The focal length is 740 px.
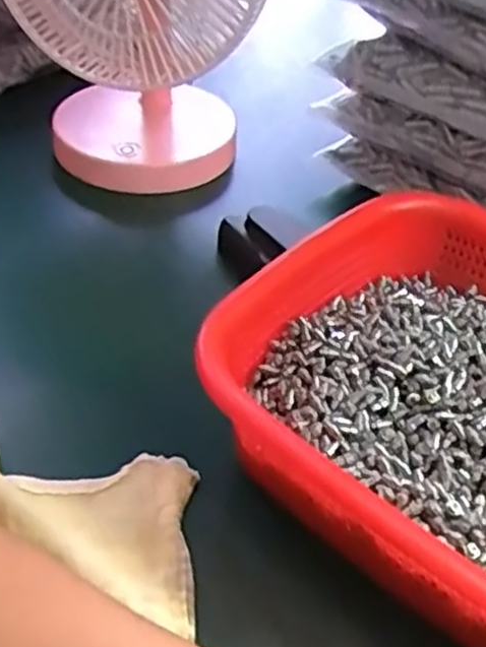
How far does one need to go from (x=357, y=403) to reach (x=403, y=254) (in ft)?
0.384

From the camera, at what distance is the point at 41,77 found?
0.613 m

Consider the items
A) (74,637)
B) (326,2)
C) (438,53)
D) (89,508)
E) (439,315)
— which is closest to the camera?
(74,637)

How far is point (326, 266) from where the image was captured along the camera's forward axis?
0.381 metres

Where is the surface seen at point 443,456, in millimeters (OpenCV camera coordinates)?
(86, 57, 315)

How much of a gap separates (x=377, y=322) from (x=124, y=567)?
16.2 cm

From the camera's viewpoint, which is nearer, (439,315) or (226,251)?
(439,315)

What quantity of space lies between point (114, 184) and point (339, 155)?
0.163 meters

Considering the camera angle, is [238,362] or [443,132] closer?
[238,362]

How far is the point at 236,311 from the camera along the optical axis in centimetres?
33.2

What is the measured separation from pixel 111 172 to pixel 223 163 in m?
0.087

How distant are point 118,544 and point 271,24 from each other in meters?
0.884

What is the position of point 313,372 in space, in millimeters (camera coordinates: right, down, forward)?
(33, 23, 347)

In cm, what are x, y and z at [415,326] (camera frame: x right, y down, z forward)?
(8.7, 0.1, 36.9)

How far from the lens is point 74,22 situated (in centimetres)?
48.3

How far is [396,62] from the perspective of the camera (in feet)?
1.479

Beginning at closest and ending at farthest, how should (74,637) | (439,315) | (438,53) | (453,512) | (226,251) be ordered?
(74,637) → (453,512) → (439,315) → (438,53) → (226,251)

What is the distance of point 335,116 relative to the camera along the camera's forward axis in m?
0.516

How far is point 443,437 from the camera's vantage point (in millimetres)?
322

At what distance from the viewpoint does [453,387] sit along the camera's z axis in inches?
13.56

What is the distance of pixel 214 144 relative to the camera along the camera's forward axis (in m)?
0.539
